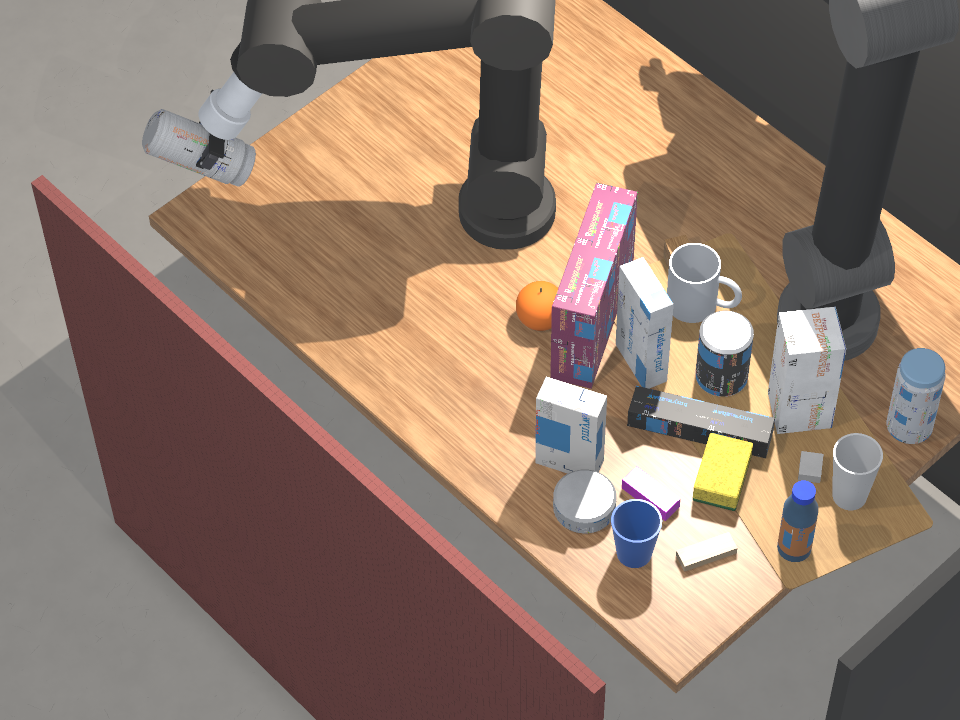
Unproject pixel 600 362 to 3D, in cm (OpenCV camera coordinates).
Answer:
(17.0, 0.4, 357.0)

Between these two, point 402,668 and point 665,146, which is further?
point 665,146

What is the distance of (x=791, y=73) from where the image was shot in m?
3.853

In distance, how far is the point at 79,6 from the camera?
4.916 metres

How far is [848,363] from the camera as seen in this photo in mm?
3565

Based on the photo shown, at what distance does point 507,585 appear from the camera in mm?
4156

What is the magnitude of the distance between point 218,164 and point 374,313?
0.310 m

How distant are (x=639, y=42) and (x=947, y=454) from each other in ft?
2.846

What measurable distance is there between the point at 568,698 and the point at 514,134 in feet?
2.757

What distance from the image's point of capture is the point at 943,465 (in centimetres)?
419.6

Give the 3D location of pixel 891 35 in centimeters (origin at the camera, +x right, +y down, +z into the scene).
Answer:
(48.6, -38.3, 299.0)

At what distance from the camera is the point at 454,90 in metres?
3.869

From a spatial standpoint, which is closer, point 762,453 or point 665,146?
point 762,453

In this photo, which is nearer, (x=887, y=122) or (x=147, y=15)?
(x=887, y=122)

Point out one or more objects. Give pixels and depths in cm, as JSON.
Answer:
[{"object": "box", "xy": [644, 323], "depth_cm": 342.7}]

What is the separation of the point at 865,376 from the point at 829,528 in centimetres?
26.0

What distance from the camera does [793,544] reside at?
3.341m

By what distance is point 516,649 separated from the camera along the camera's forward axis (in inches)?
123.78
